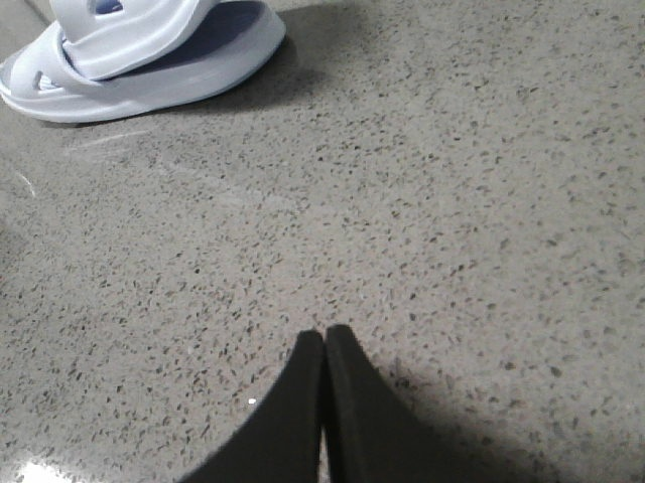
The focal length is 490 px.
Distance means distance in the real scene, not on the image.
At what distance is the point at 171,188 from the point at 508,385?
18.8 centimetres

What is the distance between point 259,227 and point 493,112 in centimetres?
10.4

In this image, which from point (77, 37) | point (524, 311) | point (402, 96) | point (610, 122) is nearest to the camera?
point (524, 311)

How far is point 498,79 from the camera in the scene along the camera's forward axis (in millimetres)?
203

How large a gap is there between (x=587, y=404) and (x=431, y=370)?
38mm

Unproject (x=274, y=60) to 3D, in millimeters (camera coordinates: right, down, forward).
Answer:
(-31, -102, 296)

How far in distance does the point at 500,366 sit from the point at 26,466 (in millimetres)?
166

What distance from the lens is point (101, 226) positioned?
25.6 centimetres

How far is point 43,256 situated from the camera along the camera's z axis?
26.1cm

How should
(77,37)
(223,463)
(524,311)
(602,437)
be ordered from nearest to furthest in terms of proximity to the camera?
(223,463), (602,437), (524,311), (77,37)

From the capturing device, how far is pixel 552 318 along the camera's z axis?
134mm

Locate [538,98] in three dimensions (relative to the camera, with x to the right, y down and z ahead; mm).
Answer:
(80, -50, 187)

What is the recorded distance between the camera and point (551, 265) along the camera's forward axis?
14.4cm

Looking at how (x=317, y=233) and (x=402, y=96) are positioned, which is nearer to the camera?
(x=317, y=233)

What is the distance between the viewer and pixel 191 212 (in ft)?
0.76

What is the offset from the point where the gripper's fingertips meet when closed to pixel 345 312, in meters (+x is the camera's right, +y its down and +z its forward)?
(0.005, -0.005, 0.045)

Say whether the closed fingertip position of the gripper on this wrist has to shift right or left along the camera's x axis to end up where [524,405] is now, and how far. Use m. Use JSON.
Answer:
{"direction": "right", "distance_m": 0.048}

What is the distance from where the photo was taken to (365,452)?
0.219 ft

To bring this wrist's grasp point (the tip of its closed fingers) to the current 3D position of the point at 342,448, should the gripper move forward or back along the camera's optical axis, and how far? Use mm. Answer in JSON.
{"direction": "back", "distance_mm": 45}

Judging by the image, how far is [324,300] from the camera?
169mm

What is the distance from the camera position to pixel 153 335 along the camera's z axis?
0.19 m

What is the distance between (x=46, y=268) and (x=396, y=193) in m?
0.18

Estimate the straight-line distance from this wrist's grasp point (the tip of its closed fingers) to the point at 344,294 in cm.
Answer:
5.1

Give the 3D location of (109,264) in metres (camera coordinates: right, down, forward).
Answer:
(-0.102, 0.016, 0.233)

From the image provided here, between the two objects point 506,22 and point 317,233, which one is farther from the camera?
point 506,22

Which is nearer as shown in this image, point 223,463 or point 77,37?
point 223,463

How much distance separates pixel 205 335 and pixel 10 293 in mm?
137
